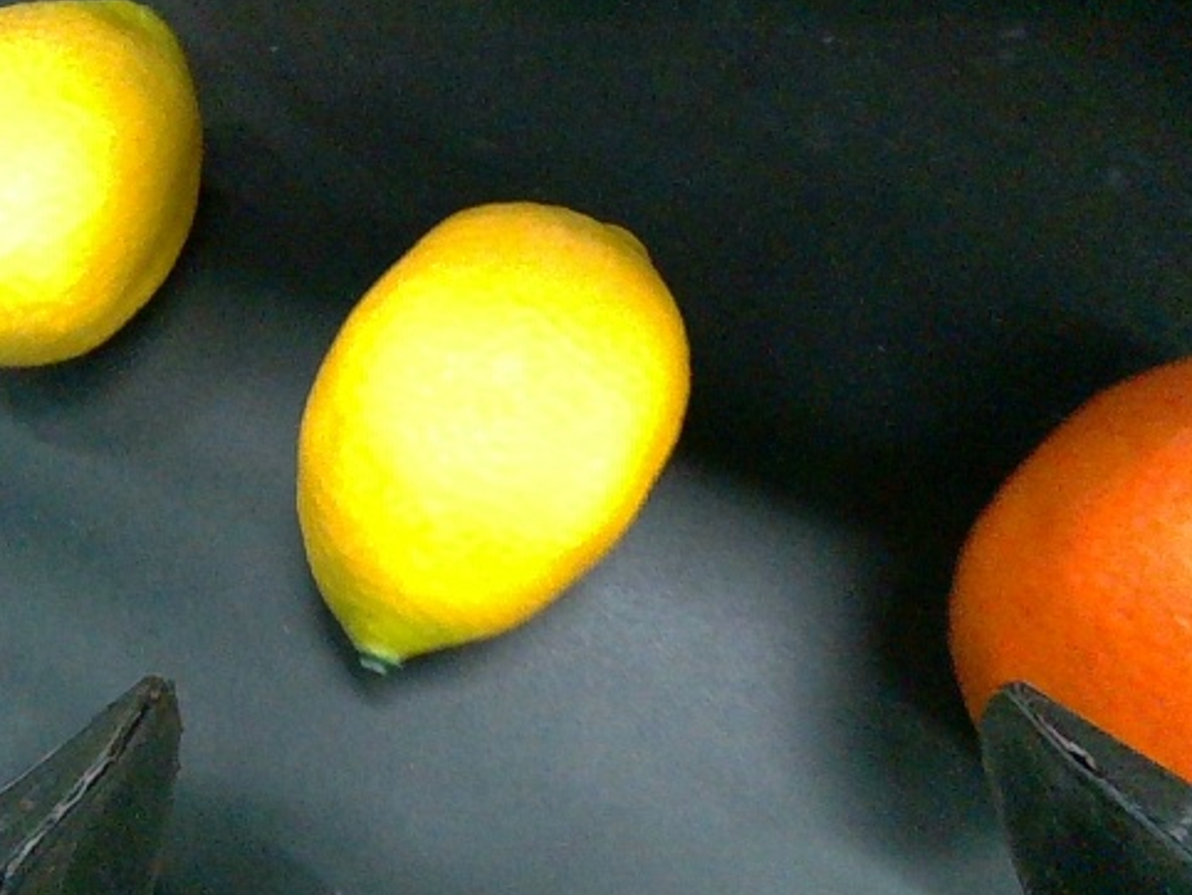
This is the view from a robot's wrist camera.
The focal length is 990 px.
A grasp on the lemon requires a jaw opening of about 7.9 centimetres.
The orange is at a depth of 13.5 centimetres.
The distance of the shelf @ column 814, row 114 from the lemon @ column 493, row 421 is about 14.4 centimetres.
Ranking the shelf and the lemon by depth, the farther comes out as the shelf.
